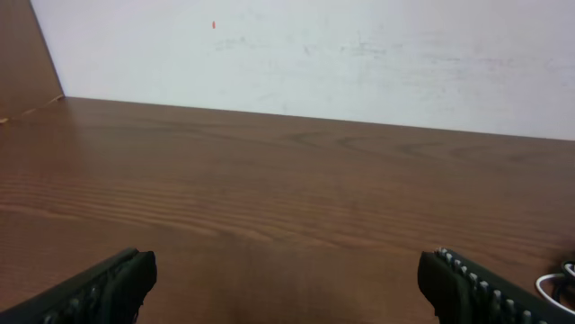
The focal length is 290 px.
Point (132, 13) to point (411, 116), how far in centimetres? -> 58.0
Okay, point (411, 116) versus point (434, 15): which one's closer to the camera? -> point (434, 15)
Report the point-to-point distance between point (250, 271) and point (86, 274). (in centimetres) -> 22.8
Point (221, 252) nearer to the lens than point (132, 13)? -> Yes
